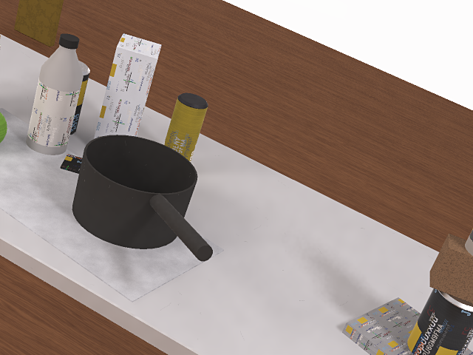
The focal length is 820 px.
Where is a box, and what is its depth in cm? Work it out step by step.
Pixel: (128, 86)
Opposite edges: (107, 85), (147, 96)
Apparent size = sqrt((147 - 107)^2 + (96 - 85)^2) = 41 px
Real size ≈ 6.7 cm
Distance = focal length * real size / apparent size = 820 * 6.7 / 41 = 134.0 cm
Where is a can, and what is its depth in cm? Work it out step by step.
Pixel: (186, 124)
Opposite edges: (171, 121), (199, 130)
Apparent size = sqrt((199 - 171)^2 + (130 - 121)^2) = 29 px
Real size ≈ 5.1 cm
Distance = focal length * real size / apparent size = 820 * 5.1 / 29 = 144.2 cm
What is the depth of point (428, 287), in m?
1.334
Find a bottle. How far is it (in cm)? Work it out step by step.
Pixel: (56, 99)
Opposite edges: (43, 153), (70, 34)
Apparent size = sqrt((70 - 43)^2 + (153 - 34)^2) = 122 px
Real size ≈ 19.9 cm
Distance = focal length * real size / apparent size = 820 * 19.9 / 122 = 133.8 cm
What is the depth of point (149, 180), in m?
1.300
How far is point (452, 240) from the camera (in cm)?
106.3
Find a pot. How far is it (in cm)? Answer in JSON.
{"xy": [134, 208], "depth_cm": 113.8}
